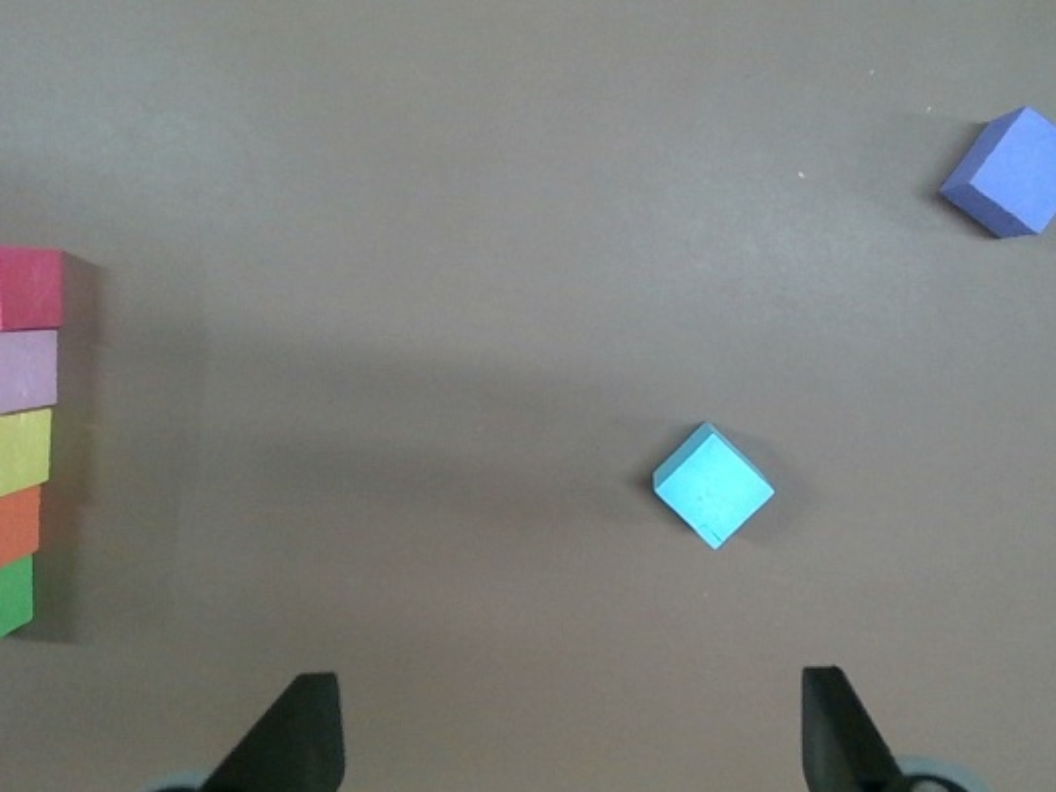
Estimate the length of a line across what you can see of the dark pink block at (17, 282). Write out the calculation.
Real size ≈ 5.8 cm
Edges: (17, 248), (17, 329)
Size in the image = 329 − 248 = 81 px
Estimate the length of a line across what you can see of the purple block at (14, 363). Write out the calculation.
Real size ≈ 5.8 cm
Edges: (14, 333), (14, 410)
Size in the image = 410 − 333 = 77 px
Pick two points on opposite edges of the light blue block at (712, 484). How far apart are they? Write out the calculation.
Real size ≈ 6.0 cm
Edges: (682, 515), (742, 454)
Size in the image = √((742 − 682)² + (515 − 454)²) = 86 px
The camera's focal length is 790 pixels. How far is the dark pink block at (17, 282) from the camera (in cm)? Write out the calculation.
Distance from the camera = focal length × real size / size in the image = 790 × 5.8 / 81 = 56.6 cm
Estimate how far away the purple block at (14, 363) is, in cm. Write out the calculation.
Distance from the camera = focal length × real size / size in the image = 790 × 5.8 / 77 = 59.5 cm
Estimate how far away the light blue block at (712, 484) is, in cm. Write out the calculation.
Distance from the camera = focal length × real size / size in the image = 790 × 6.0 / 86 = 55.1 cm
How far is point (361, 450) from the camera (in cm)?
60.9
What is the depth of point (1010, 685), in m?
0.62
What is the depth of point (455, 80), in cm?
57.0
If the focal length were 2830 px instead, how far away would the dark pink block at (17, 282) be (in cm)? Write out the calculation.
Distance from the camera = focal length × real size / size in the image = 2830 × 5.8 / 81 = 202.6 cm
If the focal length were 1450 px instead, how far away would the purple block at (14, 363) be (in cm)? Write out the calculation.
Distance from the camera = focal length × real size / size in the image = 1450 × 5.8 / 77 = 109.2 cm
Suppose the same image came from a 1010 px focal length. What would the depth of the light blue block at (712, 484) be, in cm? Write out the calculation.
Distance from the camera = focal length × real size / size in the image = 1010 × 6.0 / 86 = 70.5 cm
